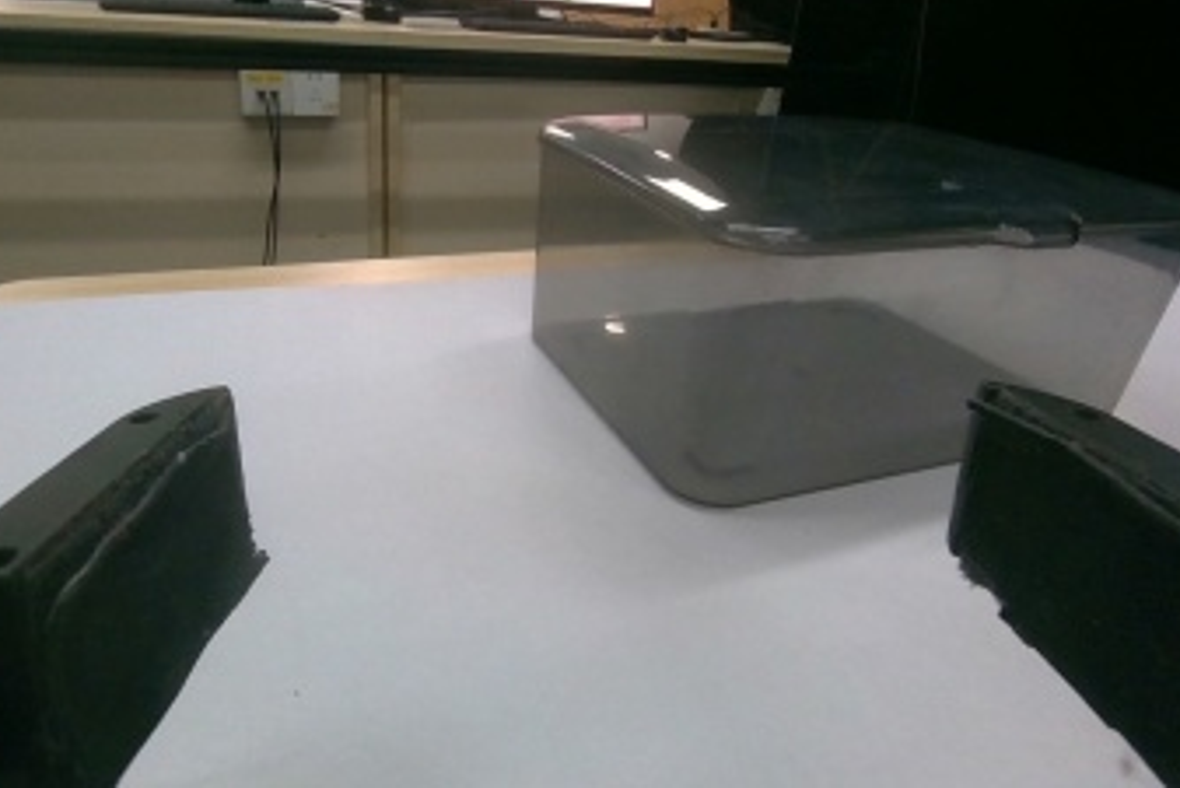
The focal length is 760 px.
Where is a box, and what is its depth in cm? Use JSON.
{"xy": [807, 271], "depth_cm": 22.6}
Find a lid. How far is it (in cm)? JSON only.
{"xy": [793, 183], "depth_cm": 26.0}
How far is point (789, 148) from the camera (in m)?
0.314
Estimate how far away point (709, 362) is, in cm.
24.3
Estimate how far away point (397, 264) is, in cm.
52.0
